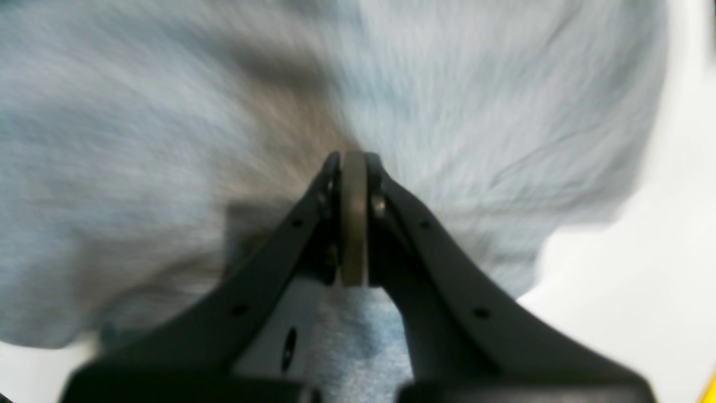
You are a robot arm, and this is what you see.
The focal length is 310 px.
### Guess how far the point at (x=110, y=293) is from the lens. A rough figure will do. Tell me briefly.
5 in from the camera.

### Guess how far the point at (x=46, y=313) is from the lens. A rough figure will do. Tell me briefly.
5 in from the camera.

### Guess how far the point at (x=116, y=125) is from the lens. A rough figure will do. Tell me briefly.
5 in from the camera.

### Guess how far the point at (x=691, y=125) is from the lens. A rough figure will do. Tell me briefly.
6 in from the camera.

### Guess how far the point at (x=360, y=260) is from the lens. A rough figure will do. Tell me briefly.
4 in from the camera.

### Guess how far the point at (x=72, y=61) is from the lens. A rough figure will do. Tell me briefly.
4 in from the camera.

